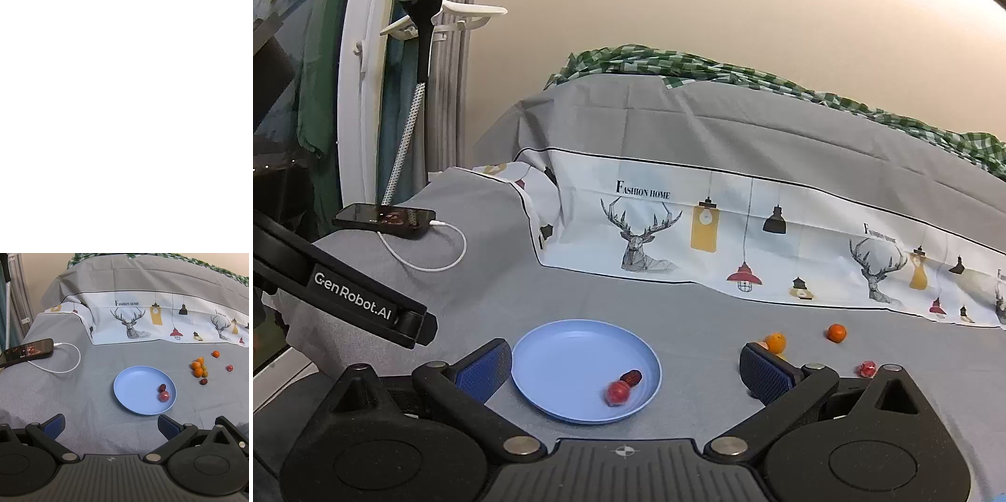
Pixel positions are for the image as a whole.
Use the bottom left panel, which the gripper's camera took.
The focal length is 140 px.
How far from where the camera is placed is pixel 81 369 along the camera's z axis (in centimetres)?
44.9

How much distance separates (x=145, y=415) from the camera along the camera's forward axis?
15.11 inches

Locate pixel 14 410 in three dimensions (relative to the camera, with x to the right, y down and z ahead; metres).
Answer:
(-0.201, 0.060, 0.199)

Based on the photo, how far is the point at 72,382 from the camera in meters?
0.364

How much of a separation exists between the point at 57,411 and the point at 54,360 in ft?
0.423

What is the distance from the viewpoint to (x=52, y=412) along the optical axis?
250mm

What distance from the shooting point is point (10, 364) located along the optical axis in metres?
0.265

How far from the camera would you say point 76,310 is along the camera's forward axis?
0.542 meters

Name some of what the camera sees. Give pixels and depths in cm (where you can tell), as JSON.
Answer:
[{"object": "grey sheet", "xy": [97, 360], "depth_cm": 54.2}, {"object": "white cable", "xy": [79, 359]}, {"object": "phone", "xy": [26, 353], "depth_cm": 28.9}, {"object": "darker red date", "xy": [162, 388], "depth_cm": 43.9}, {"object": "light blue plate", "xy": [135, 385], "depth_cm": 45.7}, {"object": "single orange", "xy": [215, 354], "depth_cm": 59.7}]

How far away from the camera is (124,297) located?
2.144ft

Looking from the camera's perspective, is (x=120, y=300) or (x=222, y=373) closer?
(x=222, y=373)

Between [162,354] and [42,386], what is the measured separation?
0.489m

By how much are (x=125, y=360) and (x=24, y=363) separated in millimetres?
373

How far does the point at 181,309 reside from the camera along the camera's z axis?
0.685 meters

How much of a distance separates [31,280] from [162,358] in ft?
3.262

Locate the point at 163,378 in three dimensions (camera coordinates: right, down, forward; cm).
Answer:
(13.2, 0.5, 47.3)

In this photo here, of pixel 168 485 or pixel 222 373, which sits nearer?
pixel 168 485
